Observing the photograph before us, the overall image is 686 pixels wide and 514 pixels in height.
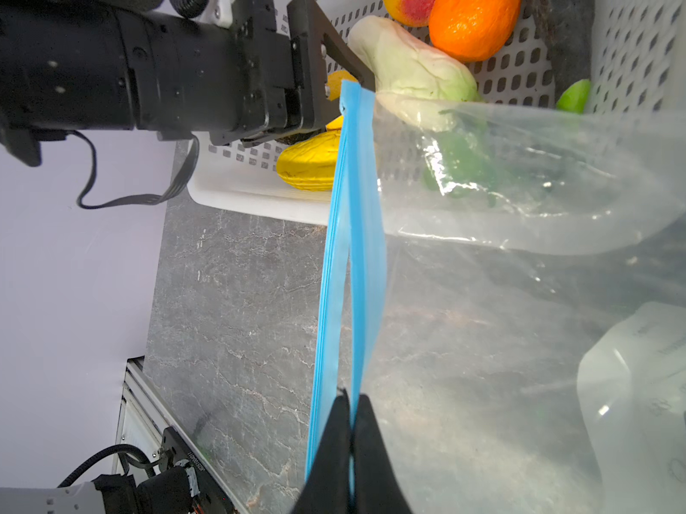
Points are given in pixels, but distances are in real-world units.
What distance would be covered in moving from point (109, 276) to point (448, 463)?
659 millimetres

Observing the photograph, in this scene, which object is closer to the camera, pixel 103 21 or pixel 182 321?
pixel 103 21

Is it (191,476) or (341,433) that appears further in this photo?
(191,476)

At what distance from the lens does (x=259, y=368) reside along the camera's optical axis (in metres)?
0.371

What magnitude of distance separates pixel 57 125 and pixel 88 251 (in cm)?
54.1

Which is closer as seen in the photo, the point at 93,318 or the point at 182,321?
the point at 182,321

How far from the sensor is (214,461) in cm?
42.2

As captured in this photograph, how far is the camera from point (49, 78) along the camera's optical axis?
0.395ft

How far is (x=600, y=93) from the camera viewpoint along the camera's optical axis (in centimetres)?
14.7

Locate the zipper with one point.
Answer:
(357, 223)

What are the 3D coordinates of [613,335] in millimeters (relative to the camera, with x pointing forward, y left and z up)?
(169, -161, -43)

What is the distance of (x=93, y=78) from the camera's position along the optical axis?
0.128 meters

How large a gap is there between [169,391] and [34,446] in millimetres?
306

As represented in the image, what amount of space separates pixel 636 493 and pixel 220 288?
1.467ft

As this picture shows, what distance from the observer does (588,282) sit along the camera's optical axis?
17.7 centimetres

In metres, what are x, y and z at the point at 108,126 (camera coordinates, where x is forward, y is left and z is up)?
(0.143, 0.115, 0.060)

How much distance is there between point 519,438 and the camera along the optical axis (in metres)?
0.198

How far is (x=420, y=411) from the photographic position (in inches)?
9.47
